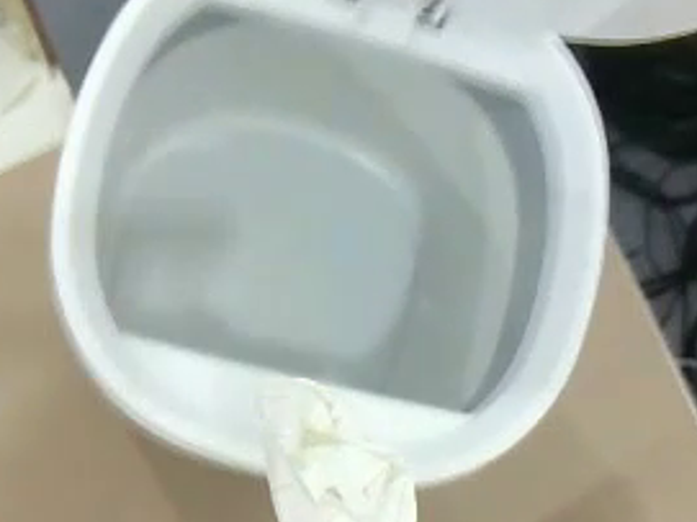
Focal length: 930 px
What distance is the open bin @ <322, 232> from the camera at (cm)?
35.5cm
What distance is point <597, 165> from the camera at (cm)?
23.8cm
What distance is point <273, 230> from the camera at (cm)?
35.2cm
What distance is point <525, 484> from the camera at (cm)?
35.7cm
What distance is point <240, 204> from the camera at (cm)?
35.1cm
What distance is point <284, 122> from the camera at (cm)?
35.4cm
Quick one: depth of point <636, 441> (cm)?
37.2cm
